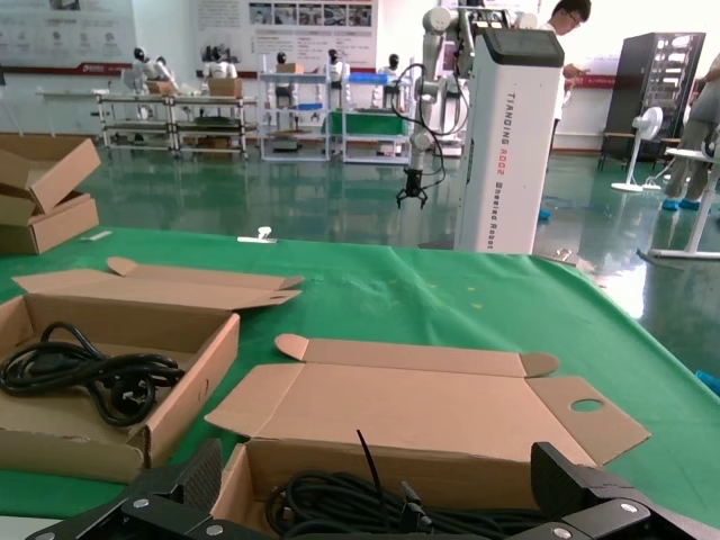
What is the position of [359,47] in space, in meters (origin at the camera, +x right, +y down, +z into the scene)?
(-0.033, -2.602, 5.089)

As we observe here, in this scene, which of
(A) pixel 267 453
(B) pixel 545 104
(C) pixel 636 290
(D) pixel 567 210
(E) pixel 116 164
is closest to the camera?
(A) pixel 267 453

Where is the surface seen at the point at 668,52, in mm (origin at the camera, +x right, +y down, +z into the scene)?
(2900, -2078, 4122)

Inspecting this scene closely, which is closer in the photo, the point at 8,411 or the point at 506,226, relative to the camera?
the point at 8,411

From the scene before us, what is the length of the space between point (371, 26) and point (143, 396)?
5.482m

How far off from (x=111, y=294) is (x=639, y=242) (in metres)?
3.250

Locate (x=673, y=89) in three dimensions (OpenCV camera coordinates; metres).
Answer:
(3.014, -1.769, 4.221)

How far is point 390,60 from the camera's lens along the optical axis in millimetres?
4547

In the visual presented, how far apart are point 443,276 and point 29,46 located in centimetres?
684.9

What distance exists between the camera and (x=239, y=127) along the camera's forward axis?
4.839m

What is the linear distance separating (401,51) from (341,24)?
750 mm

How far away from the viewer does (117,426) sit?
0.358m

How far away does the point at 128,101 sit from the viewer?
4975 millimetres

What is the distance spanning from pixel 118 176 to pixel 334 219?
7.961 ft

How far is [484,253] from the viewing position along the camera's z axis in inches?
29.41

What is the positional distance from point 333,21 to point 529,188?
14.684 feet

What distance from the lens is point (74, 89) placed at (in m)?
5.448

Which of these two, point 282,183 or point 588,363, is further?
point 282,183

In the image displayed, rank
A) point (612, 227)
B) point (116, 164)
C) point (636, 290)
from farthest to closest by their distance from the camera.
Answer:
point (116, 164)
point (612, 227)
point (636, 290)

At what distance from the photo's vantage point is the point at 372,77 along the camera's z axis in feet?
14.704

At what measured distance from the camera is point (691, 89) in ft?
13.786

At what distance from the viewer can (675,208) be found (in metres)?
3.695
